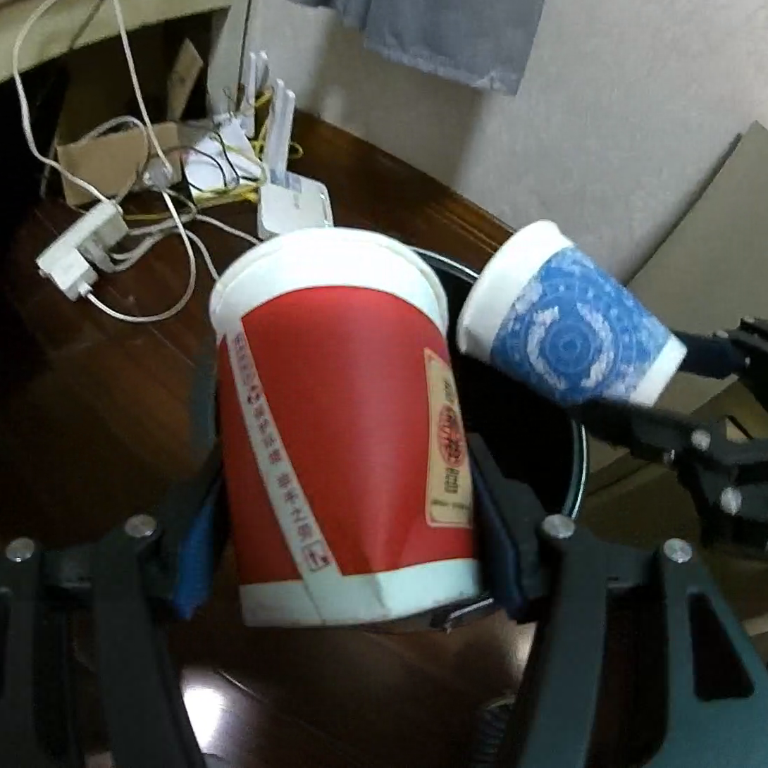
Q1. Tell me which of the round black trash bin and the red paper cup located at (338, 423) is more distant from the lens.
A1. The round black trash bin.

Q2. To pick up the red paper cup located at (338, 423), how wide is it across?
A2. Around 5.6 cm.

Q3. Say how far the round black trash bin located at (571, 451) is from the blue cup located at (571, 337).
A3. Around 13.0 cm.

